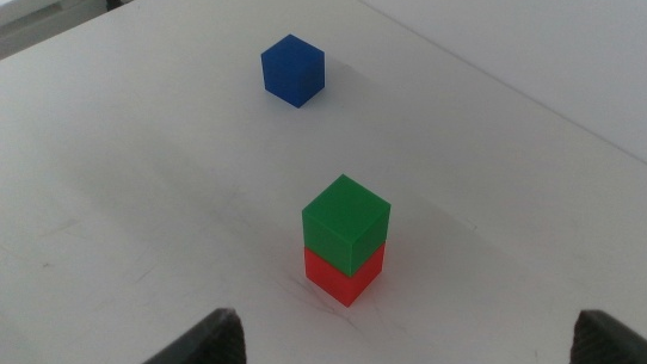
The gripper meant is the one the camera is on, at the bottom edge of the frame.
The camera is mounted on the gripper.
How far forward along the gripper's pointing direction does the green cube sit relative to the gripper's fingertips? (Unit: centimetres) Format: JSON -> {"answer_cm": 27.5}
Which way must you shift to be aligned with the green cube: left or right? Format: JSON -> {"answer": "left"}
